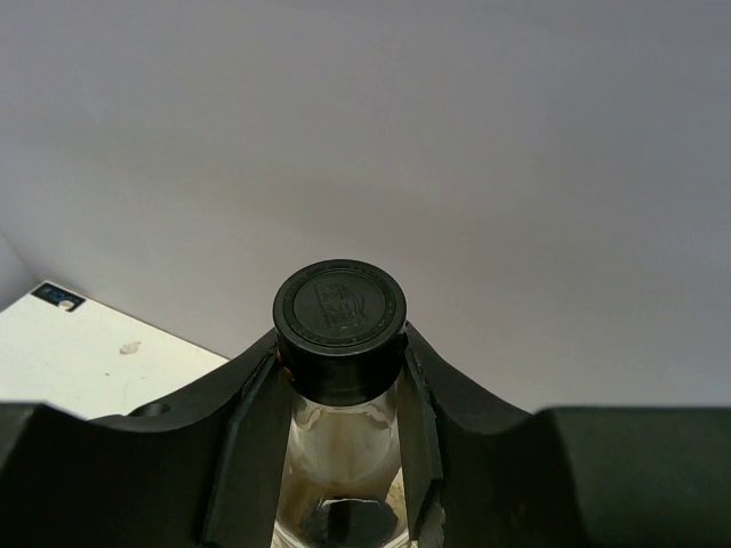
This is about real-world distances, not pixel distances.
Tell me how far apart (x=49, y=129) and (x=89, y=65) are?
0.147 metres

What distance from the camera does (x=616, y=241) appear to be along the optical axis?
12.17 inches

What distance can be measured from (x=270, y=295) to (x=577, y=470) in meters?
0.523

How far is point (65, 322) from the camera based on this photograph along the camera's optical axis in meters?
0.759

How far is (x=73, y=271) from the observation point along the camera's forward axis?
758mm

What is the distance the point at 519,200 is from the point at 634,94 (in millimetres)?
95

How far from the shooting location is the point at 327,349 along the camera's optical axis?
101 millimetres

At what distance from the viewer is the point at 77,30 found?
411 millimetres

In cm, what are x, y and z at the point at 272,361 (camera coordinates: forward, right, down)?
(10.9, -2.3, 2.0)

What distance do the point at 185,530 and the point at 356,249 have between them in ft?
1.208

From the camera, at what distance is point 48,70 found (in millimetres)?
462

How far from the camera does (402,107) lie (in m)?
0.319

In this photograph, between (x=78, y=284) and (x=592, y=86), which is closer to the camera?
(x=592, y=86)

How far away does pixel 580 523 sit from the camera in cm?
3.3

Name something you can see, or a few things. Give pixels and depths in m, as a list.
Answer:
- black cap (339, 312): 0.107 m

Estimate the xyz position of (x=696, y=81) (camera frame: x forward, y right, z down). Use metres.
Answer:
(0.237, 0.177, -0.107)

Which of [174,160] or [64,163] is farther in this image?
[64,163]

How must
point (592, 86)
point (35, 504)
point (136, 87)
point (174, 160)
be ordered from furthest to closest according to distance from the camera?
point (174, 160)
point (136, 87)
point (592, 86)
point (35, 504)
